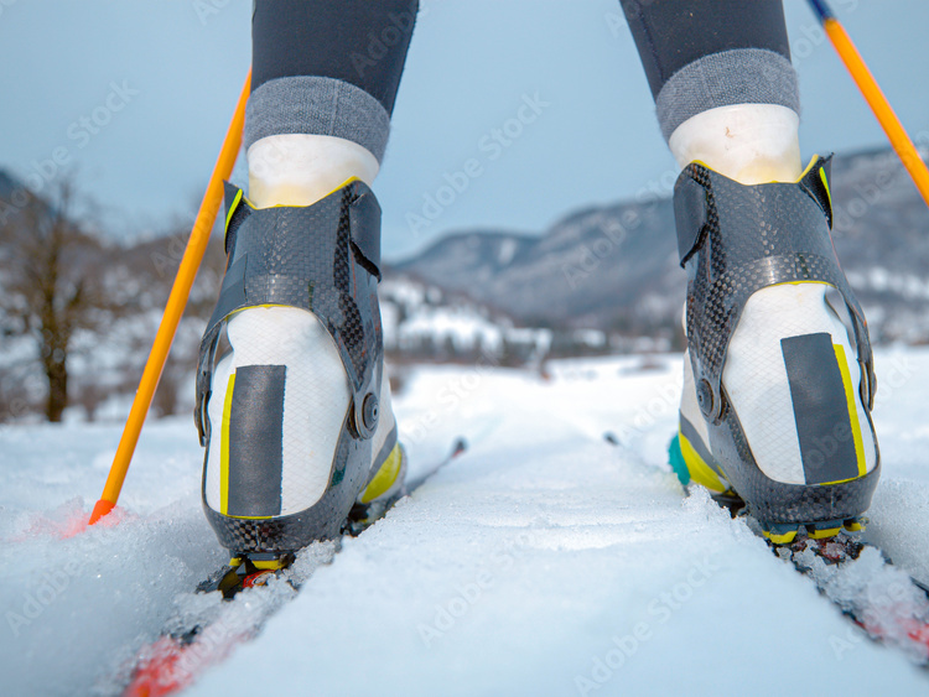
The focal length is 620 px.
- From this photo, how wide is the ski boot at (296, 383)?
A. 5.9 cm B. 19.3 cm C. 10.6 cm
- C.
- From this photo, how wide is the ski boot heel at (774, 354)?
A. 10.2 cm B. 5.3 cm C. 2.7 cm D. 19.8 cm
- A.
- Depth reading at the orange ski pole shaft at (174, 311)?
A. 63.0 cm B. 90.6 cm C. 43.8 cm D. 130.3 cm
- C.
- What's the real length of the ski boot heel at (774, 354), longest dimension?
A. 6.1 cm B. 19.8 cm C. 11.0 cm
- B.
